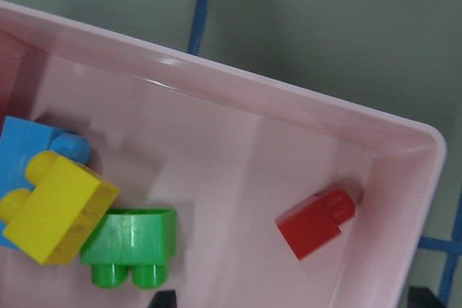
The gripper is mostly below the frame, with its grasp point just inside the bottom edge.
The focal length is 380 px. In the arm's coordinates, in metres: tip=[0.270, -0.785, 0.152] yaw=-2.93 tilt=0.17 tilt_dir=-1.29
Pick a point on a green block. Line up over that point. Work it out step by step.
Green block: pixel (134, 238)
Going straight down, the gripper lands at: (280, 244)
Offset right in the image ≈ -0.107 m
Offset up in the image ≈ 0.012 m
Image right, in the arm's axes = (cos(yaw), sin(yaw)) = (cos(-2.93), sin(-2.93)) = (-0.978, -0.210)
Image up, in the arm's axes = (-sin(yaw), cos(yaw)) = (0.210, -0.978)
Move = offset right × image right + offset up × image up = -0.107 × (-0.978, -0.210) + 0.012 × (0.210, -0.978) = (0.107, 0.011) m
New position = tip + move = (0.270, -0.785) + (0.107, 0.011) = (0.377, -0.774) m
Length of the move = √(0.107² + 0.011²) = 0.108 m
Lined up before the move (within 0.02 m)? 0.108 ≥ 0.02, so no
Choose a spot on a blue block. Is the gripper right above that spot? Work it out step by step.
Blue block: pixel (24, 138)
Going straight down, the gripper lands at: (280, 244)
Offset right in the image ≈ -0.185 m
Offset up in the image ≈ 0.086 m
Image right, in the arm's axes = (cos(yaw), sin(yaw)) = (cos(-2.93), sin(-2.93)) = (-0.978, -0.210)
Image up, in the arm's axes = (-sin(yaw), cos(yaw)) = (0.210, -0.978)
Move = offset right × image right + offset up × image up = -0.185 × (-0.978, -0.210) + 0.086 × (0.210, -0.978) = (0.199, -0.045) m
New position = tip + move = (0.270, -0.785) + (0.199, -0.045) = (0.469, -0.830) m
Length of the move = √(0.199² + (-0.045)²) = 0.204 m
Lined up (within 0.02 m)? 0.204 ≥ 0.02, so no
